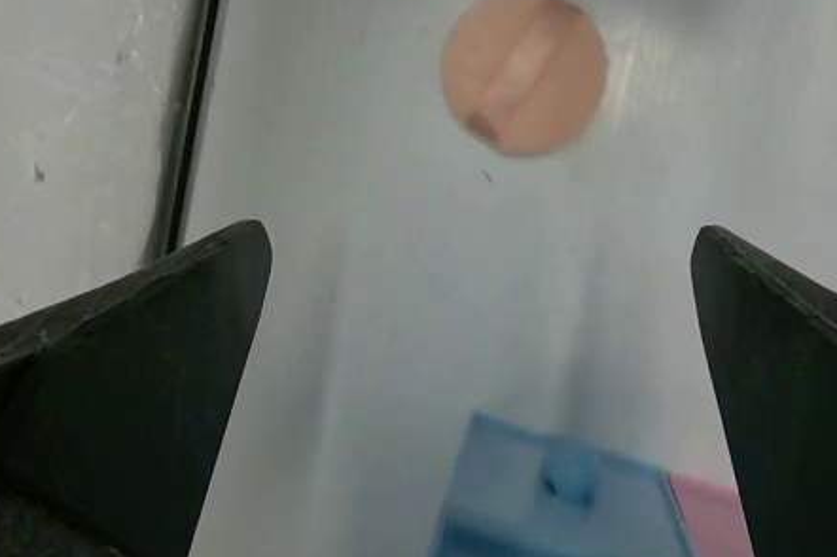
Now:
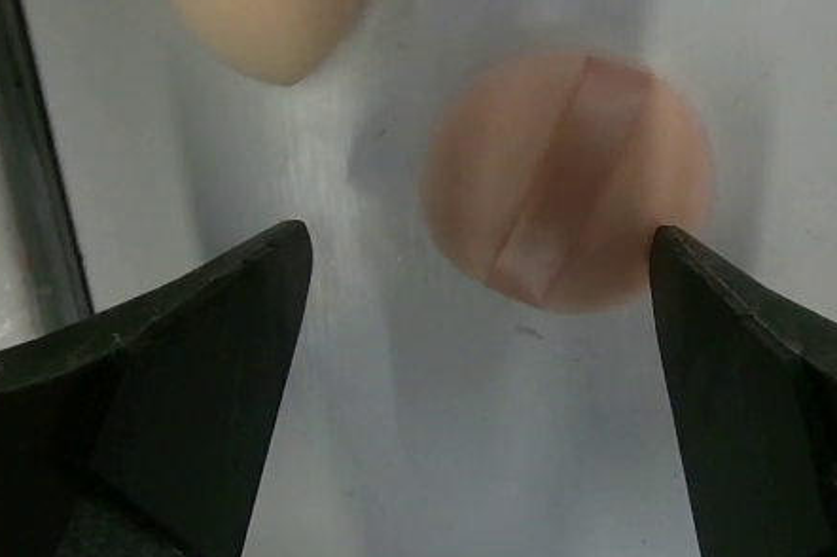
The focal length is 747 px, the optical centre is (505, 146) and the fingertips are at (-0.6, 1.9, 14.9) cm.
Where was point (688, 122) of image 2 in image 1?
[595, 39]
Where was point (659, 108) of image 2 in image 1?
[581, 25]
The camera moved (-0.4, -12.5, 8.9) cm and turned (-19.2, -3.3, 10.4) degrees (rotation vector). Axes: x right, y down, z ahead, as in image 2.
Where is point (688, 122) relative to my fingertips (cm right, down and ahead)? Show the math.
Match in image 1: (595, 39)
Lens distortion: small
Corrected for the turn = (595, 39) rotated by (19.2, 3.3, -10.4) degrees = (604, -263)
Disparity in y = -263 − 122 = -385 px
Pixels from centre = -263 − 146 = -409 px
Depth = (focal length × move down − pixels from centre × move ahead) ÷ disparity = (747 × (-12.5) − (-409) × 8.9) ÷ (-385) = (-9337.5 − (-3640.1)) ÷ (-385) = -5697.4 ÷ (-385) = 14.8 cm
Right of the camera = (x − centre x) × depth ÷ focal length = (688 − 505) × 14.8 ÷ 747 = 3.6 cm
Down from the camera = (y − centre y) × depth ÷ focal length = (122 − 146) × 14.8 ÷ 747 = -0.5 cm
From the fingertips = (right, down, depth) − fingertips = (3.6, -0.5, 14.8) − (-0.6, 1.9, 14.9) = (4.2, -2.4, -0.1) cm
Between the fingers? no
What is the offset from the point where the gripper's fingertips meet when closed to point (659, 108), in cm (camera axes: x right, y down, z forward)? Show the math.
Match in image 1: (581, 25)
Lens distortion: small
Corrected for the turn = (581, 25) rotated by (19.2, 3.3, -10.4) degrees = (586, -277)
Disparity in y = -277 − 108 = -385 px
Pixels from centre = -277 − 146 = -423 px
Depth = (focal length × move down − pixels from centre × move ahead) ÷ disparity = (747 × (-12.5) − (-423) × 8.9) ÷ (-385) = (-9337.5 − (-3764.7)) ÷ (-385) = -5572.8 ÷ (-385) = 14.5 cm
Right of the camera = (x − centre x) × depth ÷ focal length = (659 − 505) × 14.5 ÷ 747 = 3.0 cm
Down from the camera = (y − centre y) × depth ÷ focal length = (108 − 146) × 14.5 ÷ 747 = -0.7 cm
From the fingertips = (right, down, depth) − fingertips = (3.0, -0.7, 14.5) − (-0.6, 1.9, 14.9) = (3.6, -2.6, -0.4) cm
Between the fingers? no
